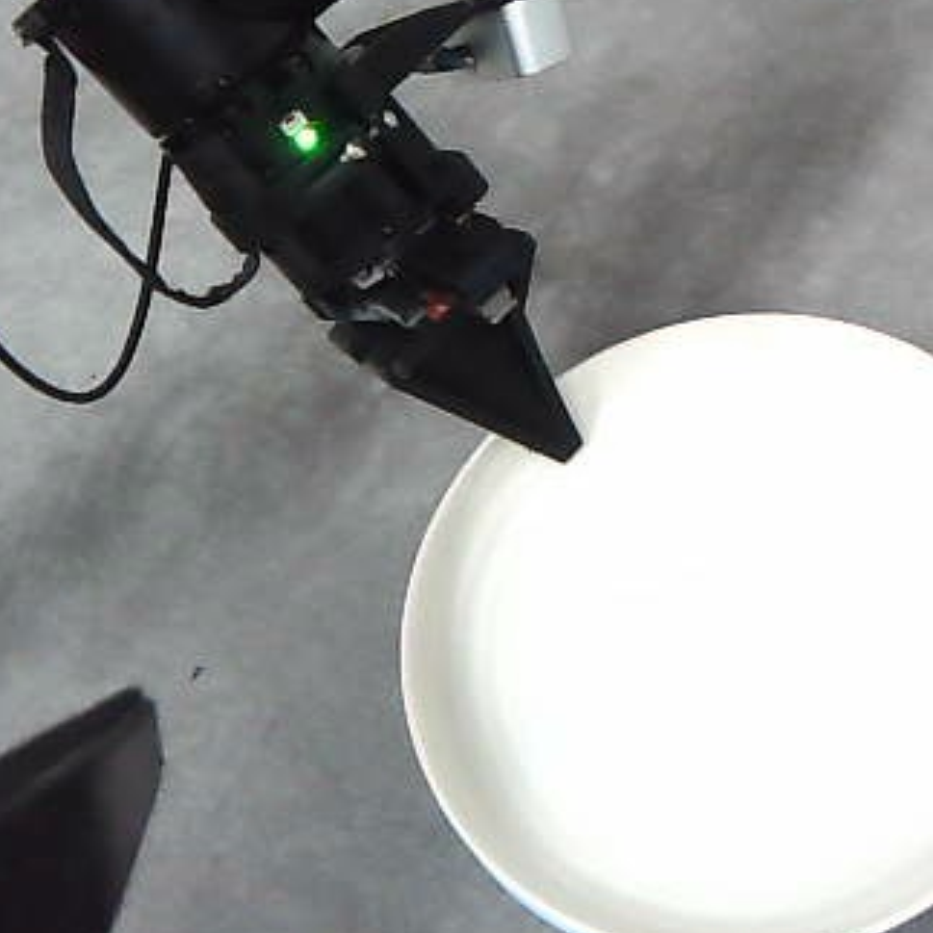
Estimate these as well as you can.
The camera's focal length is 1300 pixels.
| tool tip to the white plate at (743,665) along axis (cm) | 24.6 |
| the white plate at (743,665) left-right relation to gripper | right |
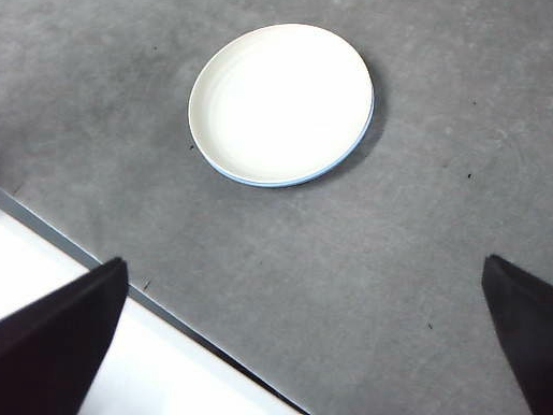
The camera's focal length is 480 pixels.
| tool tip to the white plate at (280,102) along axis (cm) | 42.8 |
| the white plate at (280,102) left-right relation to gripper | left |
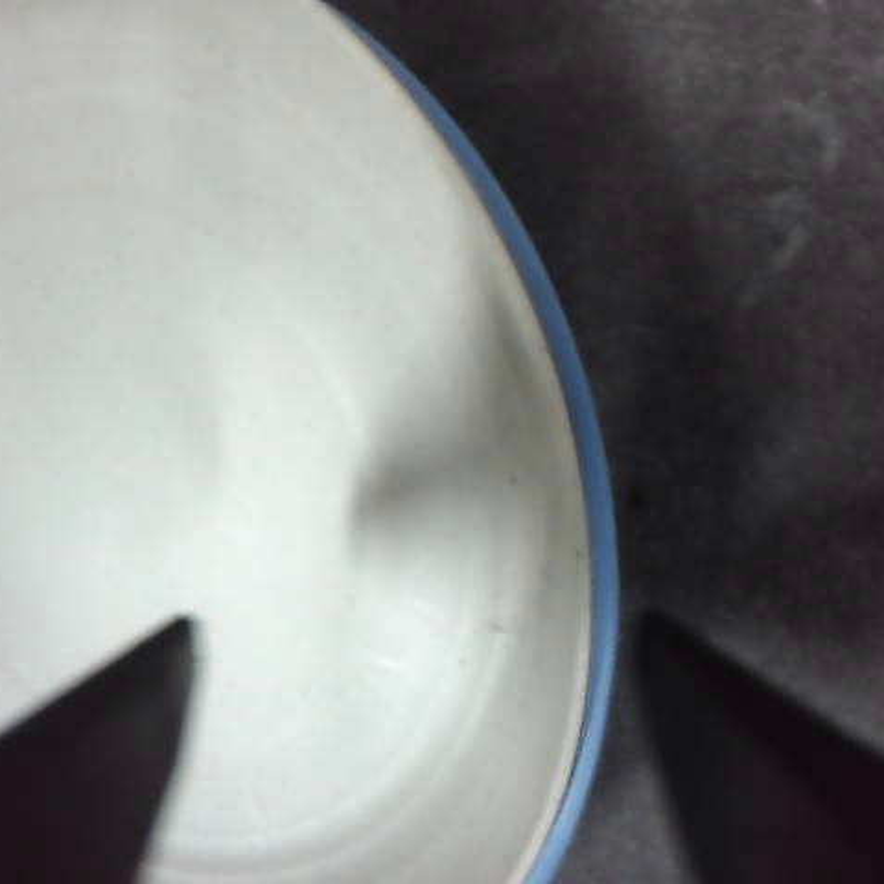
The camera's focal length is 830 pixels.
| tool tip to the white plate at (181,336) along axis (cm) | 4.9 |
| the white plate at (181,336) left-right relation to gripper | left |
